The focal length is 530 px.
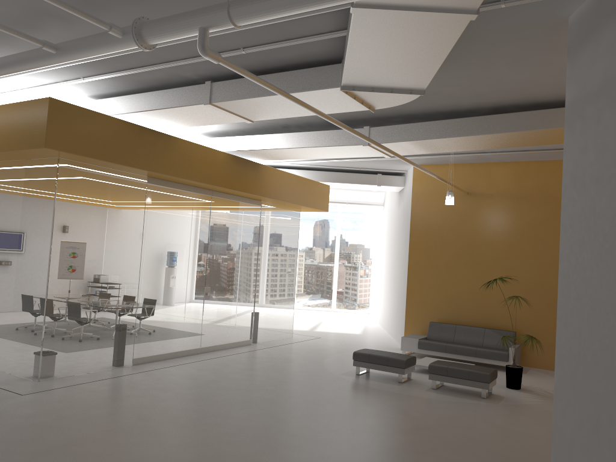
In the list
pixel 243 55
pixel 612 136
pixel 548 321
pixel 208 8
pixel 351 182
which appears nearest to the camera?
pixel 612 136

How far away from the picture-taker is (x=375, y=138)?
896 centimetres

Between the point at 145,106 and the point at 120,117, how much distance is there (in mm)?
748

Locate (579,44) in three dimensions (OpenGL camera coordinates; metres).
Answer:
(2.48, 1.71, -4.88)

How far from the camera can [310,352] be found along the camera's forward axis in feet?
37.9

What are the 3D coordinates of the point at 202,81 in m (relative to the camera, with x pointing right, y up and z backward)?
(-1.54, 2.18, -7.77)

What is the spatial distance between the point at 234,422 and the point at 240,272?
548 centimetres

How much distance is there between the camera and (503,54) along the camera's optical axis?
240 inches

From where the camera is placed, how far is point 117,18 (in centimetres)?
580

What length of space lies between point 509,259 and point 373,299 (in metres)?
8.59

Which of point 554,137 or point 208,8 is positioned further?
point 554,137

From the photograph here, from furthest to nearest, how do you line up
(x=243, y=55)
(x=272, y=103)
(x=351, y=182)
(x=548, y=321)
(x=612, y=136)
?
(x=351, y=182), (x=548, y=321), (x=272, y=103), (x=243, y=55), (x=612, y=136)

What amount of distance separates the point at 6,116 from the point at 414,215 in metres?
8.89

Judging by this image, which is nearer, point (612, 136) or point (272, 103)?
point (612, 136)

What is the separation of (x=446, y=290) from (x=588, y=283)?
8.19 meters

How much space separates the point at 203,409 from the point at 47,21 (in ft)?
16.4

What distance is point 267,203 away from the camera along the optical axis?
492 inches

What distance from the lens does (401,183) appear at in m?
14.3

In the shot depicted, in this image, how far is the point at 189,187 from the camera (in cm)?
1026

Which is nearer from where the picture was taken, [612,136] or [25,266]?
[612,136]

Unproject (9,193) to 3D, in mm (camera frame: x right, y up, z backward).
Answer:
(-4717, 595, -8441)

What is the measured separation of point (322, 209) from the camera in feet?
45.0

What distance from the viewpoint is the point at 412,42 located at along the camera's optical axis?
196 inches
